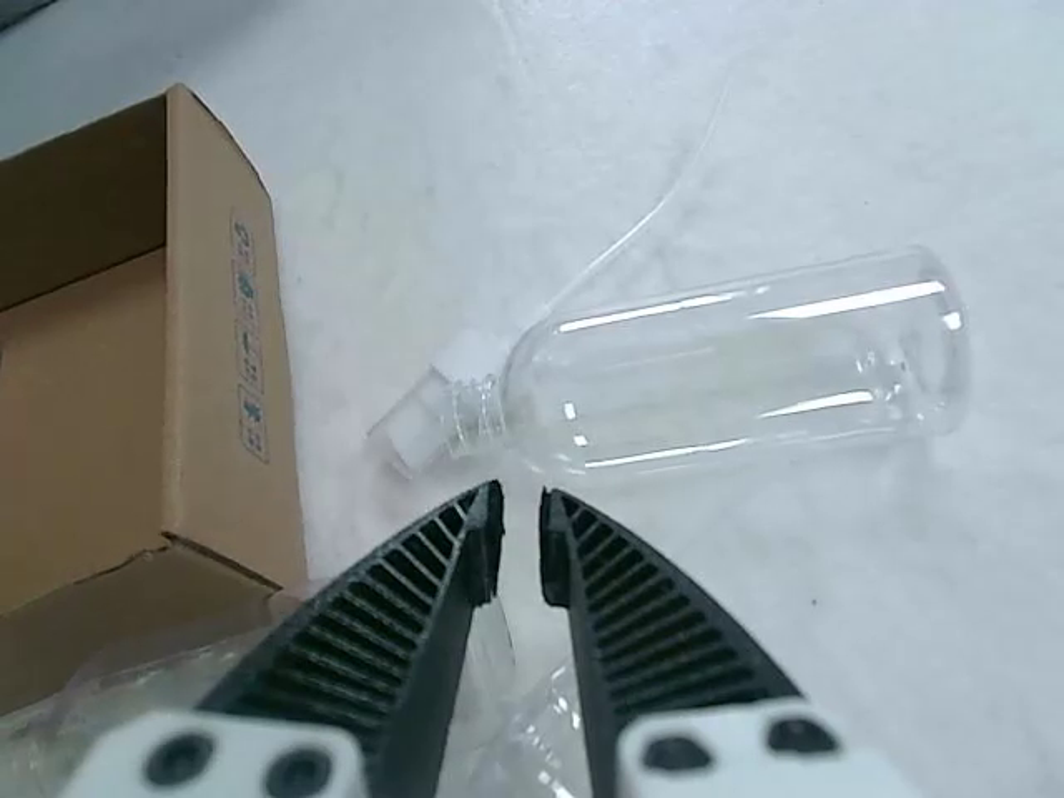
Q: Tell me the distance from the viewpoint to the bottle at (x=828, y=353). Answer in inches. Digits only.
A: 7.8
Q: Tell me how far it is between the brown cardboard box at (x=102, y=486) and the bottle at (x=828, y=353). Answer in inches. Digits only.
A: 8.4
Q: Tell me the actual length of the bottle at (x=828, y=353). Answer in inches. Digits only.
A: 5.9
